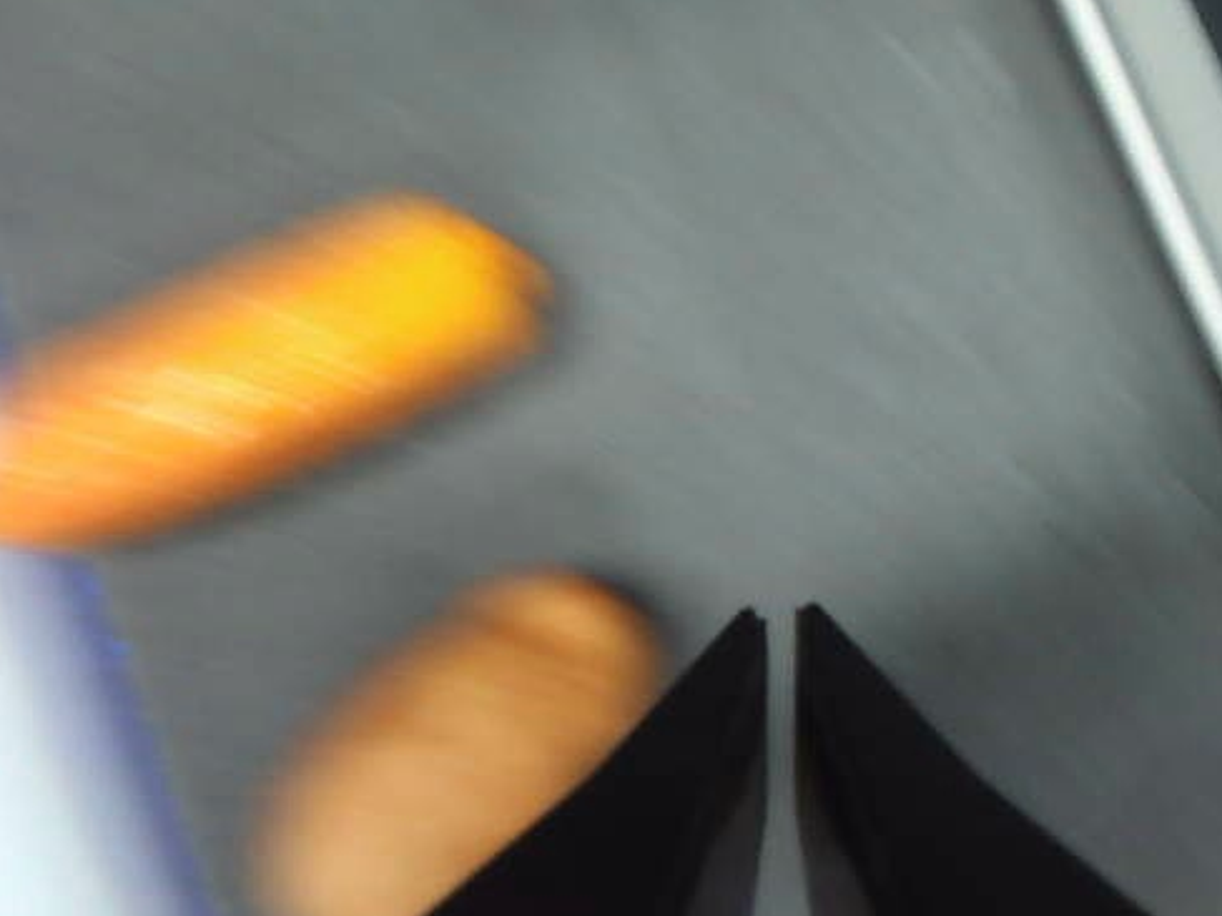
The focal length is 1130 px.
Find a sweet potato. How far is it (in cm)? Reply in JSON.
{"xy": [452, 764], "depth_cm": 24.5}
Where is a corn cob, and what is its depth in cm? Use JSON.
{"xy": [254, 390], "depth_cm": 26.2}
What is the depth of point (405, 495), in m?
0.300
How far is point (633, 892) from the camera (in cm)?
7.1
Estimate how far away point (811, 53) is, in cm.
35.9
